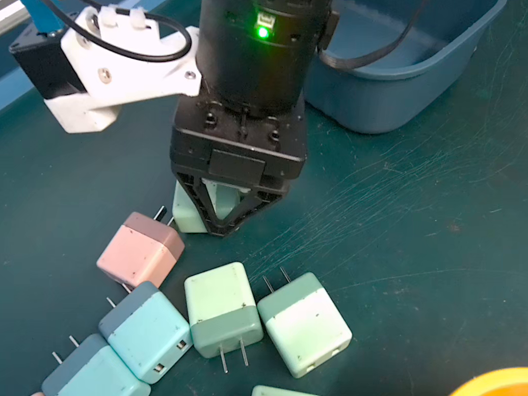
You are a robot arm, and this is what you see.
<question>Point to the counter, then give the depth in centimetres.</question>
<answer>(474, 228), 23.4 cm</answer>
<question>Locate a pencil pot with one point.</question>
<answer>I'd need a view that shows the pencil pot, and this one doesn't.</answer>
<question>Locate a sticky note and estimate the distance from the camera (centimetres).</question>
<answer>I can't find the sticky note in this picture.</answer>
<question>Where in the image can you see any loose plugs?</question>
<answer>(222, 307)</answer>
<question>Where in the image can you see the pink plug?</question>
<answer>(140, 251)</answer>
